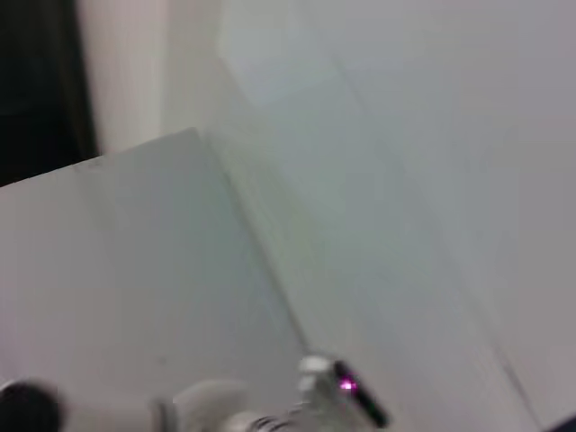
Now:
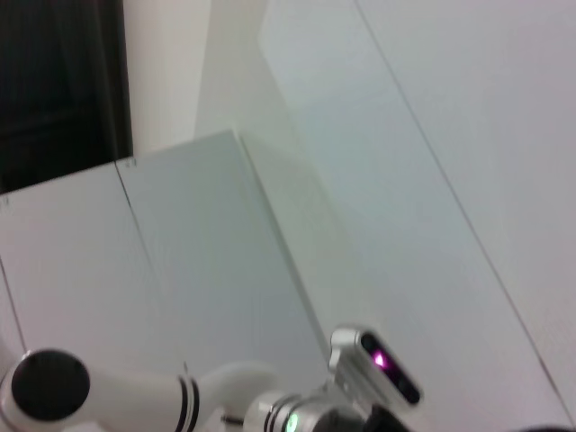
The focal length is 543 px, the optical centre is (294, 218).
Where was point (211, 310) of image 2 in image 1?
[183, 311]
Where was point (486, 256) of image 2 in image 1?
[445, 261]
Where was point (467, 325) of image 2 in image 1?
[430, 325]
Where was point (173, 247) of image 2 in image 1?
[142, 250]
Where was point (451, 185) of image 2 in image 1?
[410, 192]
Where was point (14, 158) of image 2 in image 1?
out of view
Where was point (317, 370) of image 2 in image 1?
[291, 365]
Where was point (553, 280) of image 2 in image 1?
[507, 285]
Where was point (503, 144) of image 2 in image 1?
[456, 155]
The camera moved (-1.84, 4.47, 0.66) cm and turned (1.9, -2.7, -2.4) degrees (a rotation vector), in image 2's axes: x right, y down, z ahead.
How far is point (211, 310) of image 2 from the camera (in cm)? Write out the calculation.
In image 1: (183, 311)
Lens distortion: small
With the camera's turn undone = (183, 311) rotated by (-1.9, 2.7, 2.4) degrees = (205, 325)
Disparity in y = 325 − 310 = 15 px
Pixels from centre = 325 − 218 = 107 px
Depth = (focal length × move down − pixels from centre × move ahead) ÷ disparity = (543 × 4.47 − 107 × 0.66) ÷ 15 = (2427.21 − 70.62) ÷ 15 = 2356.59 ÷ 15 = 157.1 cm
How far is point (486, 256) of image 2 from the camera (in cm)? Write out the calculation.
In image 1: (445, 261)
Lens distortion: small
With the camera's turn undone = (445, 261) rotated by (-1.9, 2.7, 2.4) degrees = (471, 287)
Disparity in y = 287 − 256 = 31 px
Pixels from centre = 287 − 218 = 69 px
Depth = (focal length × move down − pixels from centre × move ahead) ÷ disparity = (543 × 4.47 − 69 × 0.66) ÷ 31 = (2427.21 − 45.54) ÷ 31 = 2381.67 ÷ 31 = 76.8 cm
